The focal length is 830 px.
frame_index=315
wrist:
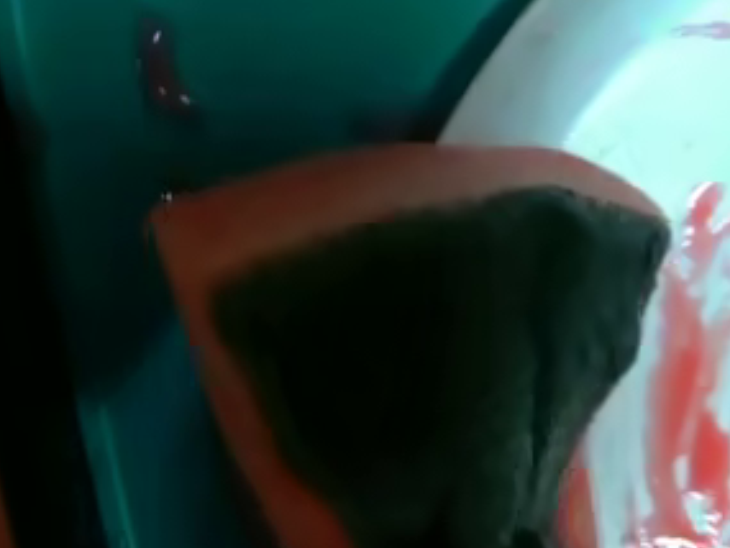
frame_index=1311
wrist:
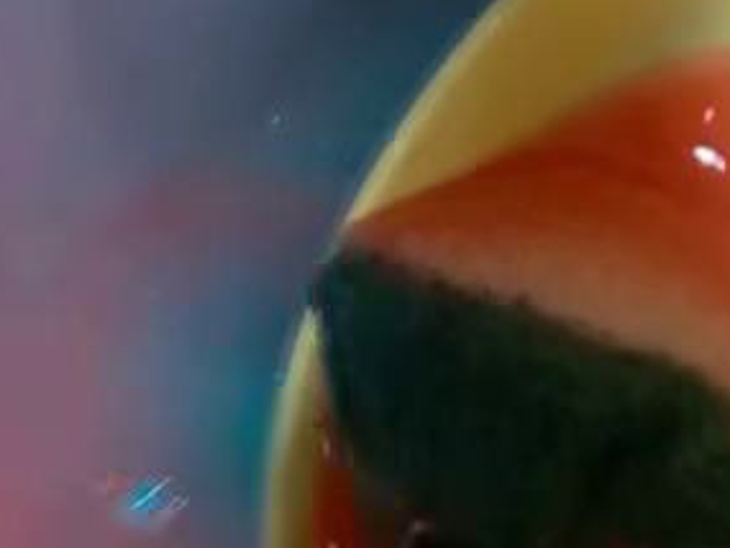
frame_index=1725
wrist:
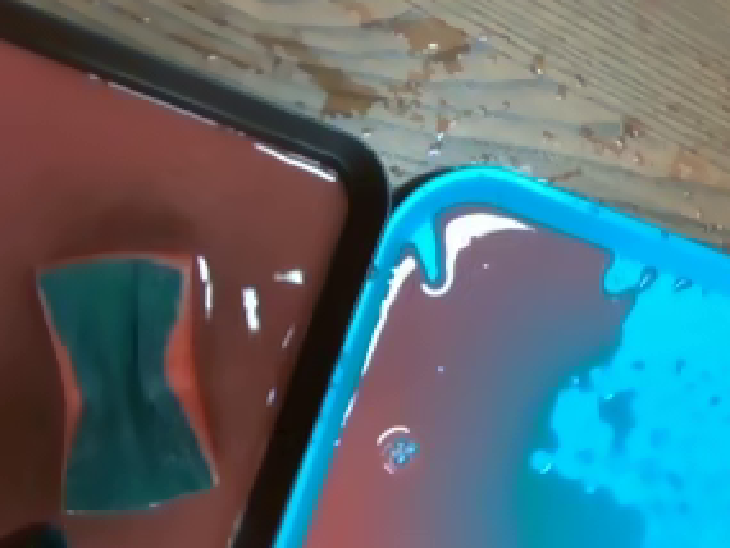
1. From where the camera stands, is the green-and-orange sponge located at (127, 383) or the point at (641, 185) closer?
The green-and-orange sponge located at (127, 383).
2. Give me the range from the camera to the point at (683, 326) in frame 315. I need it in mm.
About 121 mm.
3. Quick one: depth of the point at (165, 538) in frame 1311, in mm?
About 125 mm.
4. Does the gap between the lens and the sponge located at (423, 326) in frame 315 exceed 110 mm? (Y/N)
N.
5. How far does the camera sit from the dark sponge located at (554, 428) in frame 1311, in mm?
About 82 mm.
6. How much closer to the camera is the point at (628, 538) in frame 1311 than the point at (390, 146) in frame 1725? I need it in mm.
266 mm.
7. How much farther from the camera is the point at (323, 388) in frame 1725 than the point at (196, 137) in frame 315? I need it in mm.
216 mm.
